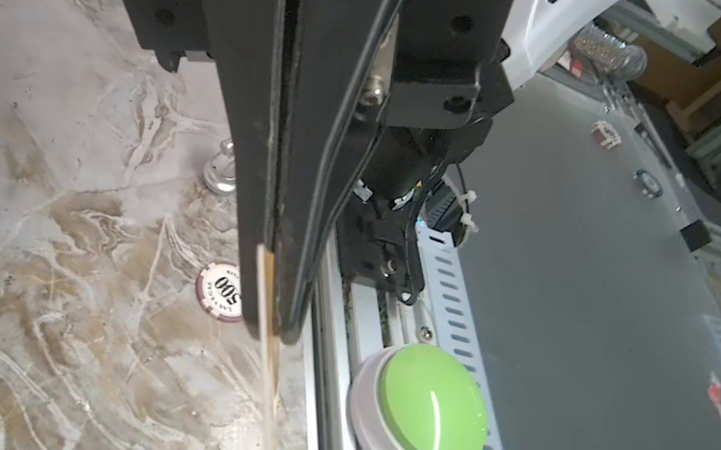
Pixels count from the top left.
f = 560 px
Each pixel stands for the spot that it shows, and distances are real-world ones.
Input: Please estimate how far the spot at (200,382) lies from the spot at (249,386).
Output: Approximately 3.0 cm.
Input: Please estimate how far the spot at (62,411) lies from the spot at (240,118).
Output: Approximately 22.1 cm.
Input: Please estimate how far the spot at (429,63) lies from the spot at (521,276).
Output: Approximately 40.0 cm.
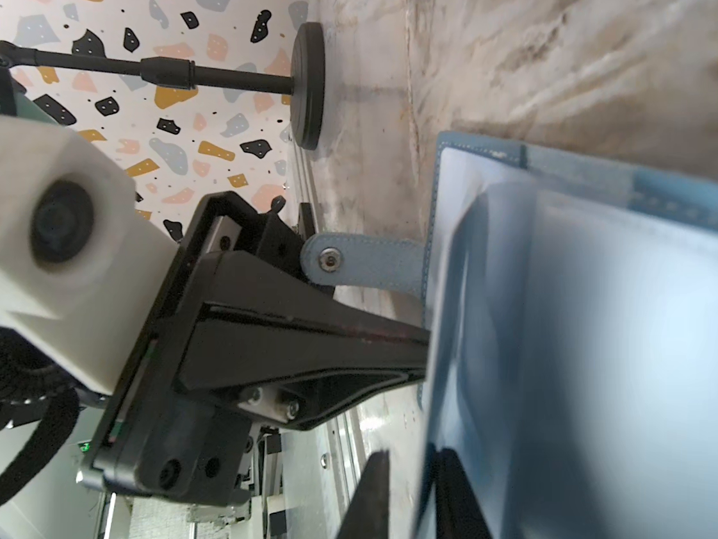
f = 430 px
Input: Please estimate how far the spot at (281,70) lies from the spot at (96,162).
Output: Approximately 52.5 cm.
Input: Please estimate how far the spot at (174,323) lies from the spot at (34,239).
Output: Approximately 5.7 cm.
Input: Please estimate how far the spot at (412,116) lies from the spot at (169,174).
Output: Approximately 57.8 cm.
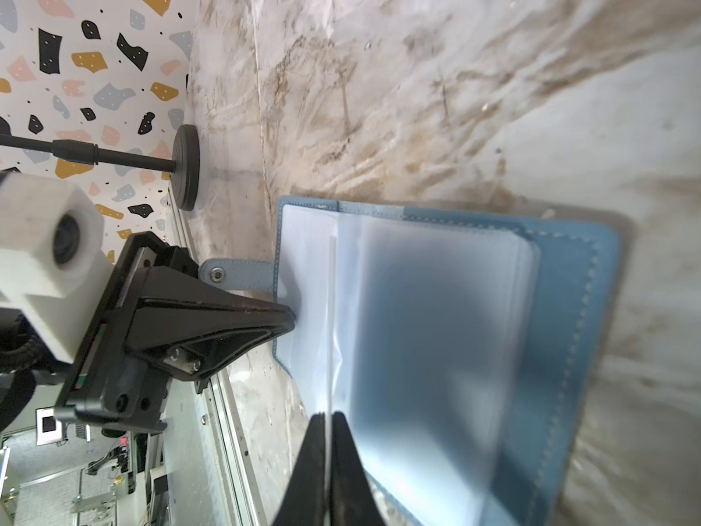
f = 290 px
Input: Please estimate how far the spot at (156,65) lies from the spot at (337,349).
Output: Approximately 55.6 cm.
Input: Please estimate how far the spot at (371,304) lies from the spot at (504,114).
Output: Approximately 7.3 cm.
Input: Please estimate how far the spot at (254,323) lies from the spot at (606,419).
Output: Approximately 13.5 cm.
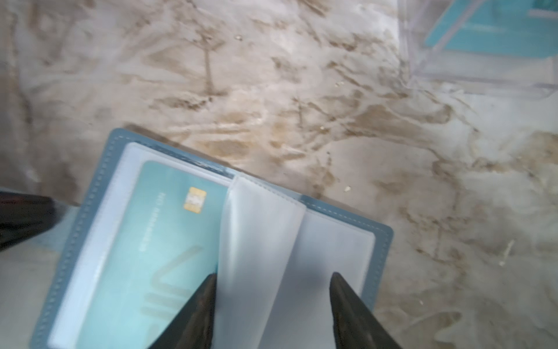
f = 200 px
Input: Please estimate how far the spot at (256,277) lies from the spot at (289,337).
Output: Approximately 3.5 cm.
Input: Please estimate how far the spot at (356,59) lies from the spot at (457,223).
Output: Approximately 11.2 cm.
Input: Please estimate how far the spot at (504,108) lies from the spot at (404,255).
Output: Approximately 11.3 cm.
